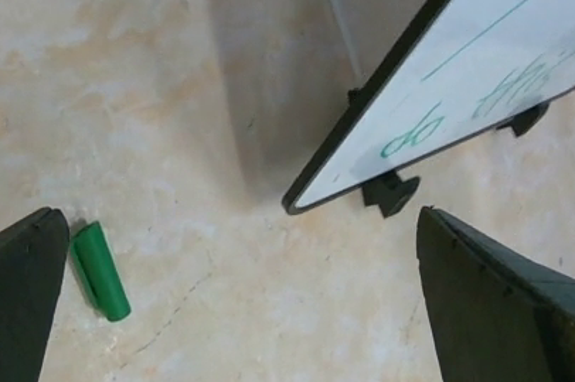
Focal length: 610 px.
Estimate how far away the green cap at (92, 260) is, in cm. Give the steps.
Physical span ≈ 4.3 cm
Opposite edges: (80, 226), (114, 322)
Span in the image = √((114 − 80)² + (322 − 226)²) = 102 px
Depth = focal length × physical span / span in the image = 610 × 4.3 / 102 = 25.7 cm
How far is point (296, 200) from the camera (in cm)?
27.9
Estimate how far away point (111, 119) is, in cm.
26.7
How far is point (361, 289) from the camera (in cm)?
35.5
